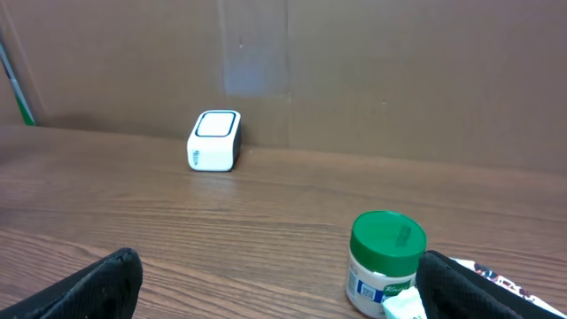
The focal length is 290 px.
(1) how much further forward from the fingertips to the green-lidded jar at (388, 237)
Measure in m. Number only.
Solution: 0.132
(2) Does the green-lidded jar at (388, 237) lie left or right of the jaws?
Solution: right
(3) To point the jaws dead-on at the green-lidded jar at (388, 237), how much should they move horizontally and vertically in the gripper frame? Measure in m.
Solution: 0.095 to the right and 0.100 down
